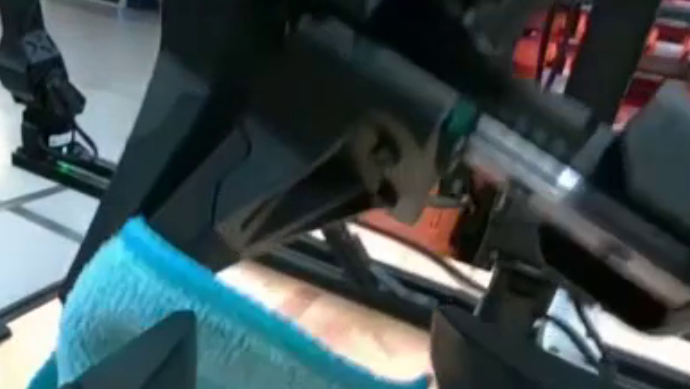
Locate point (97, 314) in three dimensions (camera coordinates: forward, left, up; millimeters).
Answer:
(105, 48, -23)

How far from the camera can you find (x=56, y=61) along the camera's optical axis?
0.68 metres

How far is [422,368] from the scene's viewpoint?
0.51 meters

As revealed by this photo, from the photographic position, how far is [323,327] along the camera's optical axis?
1.758 ft

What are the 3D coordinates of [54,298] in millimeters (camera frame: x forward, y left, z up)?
(477, 257, -91)

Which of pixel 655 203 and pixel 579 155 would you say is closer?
pixel 655 203

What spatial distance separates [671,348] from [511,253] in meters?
0.23

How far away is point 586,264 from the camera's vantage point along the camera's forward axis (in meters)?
0.13

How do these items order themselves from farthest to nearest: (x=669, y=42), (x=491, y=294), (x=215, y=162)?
(x=669, y=42), (x=491, y=294), (x=215, y=162)

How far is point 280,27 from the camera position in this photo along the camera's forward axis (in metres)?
0.12

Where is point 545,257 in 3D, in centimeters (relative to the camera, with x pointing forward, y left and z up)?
(13.9, -4.5, -1.5)

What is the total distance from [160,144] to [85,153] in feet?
2.31

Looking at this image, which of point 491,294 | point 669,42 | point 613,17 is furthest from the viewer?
point 669,42

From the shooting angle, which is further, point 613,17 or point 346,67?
point 613,17

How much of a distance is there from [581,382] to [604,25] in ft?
1.34

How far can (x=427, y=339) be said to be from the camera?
554 mm

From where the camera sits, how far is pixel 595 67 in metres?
0.45

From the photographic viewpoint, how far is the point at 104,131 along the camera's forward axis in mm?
3177

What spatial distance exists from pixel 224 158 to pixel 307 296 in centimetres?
47.8

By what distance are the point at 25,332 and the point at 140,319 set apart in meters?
0.40

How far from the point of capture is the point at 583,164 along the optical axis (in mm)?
113

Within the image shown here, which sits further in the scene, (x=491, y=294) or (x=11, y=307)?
(x=491, y=294)
